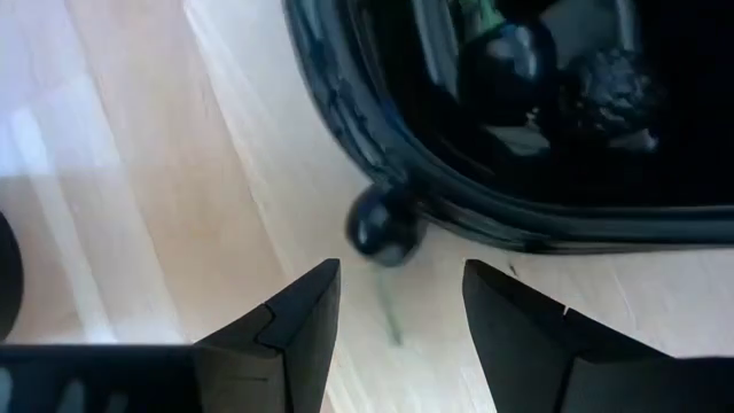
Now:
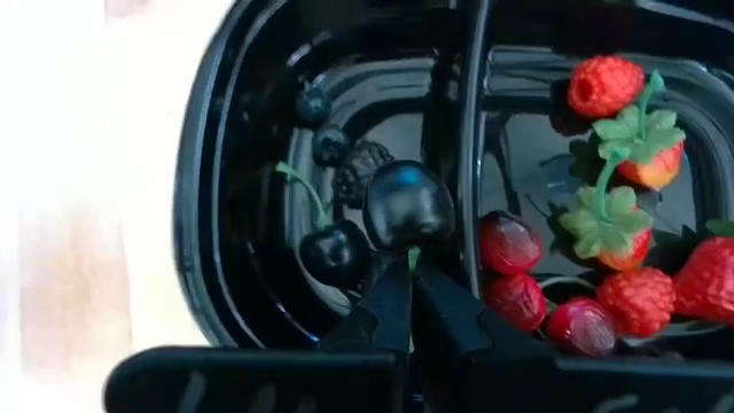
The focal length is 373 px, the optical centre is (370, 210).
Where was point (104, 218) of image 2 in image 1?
[203, 129]
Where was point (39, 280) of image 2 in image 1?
[159, 211]
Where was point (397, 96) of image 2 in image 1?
out of view
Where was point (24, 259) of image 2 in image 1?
[139, 192]
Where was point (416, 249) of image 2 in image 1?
moved
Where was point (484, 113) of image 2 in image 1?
out of view
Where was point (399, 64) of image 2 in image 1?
out of view
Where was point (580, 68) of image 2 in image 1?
out of view
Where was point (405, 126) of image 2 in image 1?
out of view
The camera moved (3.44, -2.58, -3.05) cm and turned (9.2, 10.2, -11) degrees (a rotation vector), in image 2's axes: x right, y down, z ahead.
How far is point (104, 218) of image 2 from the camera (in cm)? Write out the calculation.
In image 1: (203, 129)
Lens distortion: small
Corrected for the turn = (203, 129) rotated by (-9.2, -10.2, 11) degrees = (137, 146)
Shift in y = 146 − 218 = -72 px
Pixels from centre = 146 − 210 = -64 px
Depth = (focal length × move down − pixels from centre × move ahead) ÷ shift = (373 × (-2.58) − (-64) × (-3.05)) ÷ (-72) = (-962.34 − 195.2) ÷ (-72) = -1157.54 ÷ (-72) = 16.1 cm
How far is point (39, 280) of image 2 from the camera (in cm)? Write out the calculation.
In image 1: (159, 211)
Lens distortion: small
Corrected for the turn = (159, 211) rotated by (-9.2, -10.2, 11) degrees = (58, 222)
Shift in y = 222 − 280 = -58 px
Pixels from centre = 222 − 210 = 12 px
Depth = (focal length × move down − pixels from centre × move ahead) ÷ shift = (373 × (-2.58) − 12 × (-3.05)) ÷ (-58) = (-962.34 − (-36.6)) ÷ (-58) = -925.74 ÷ (-58) = 16.0 cm
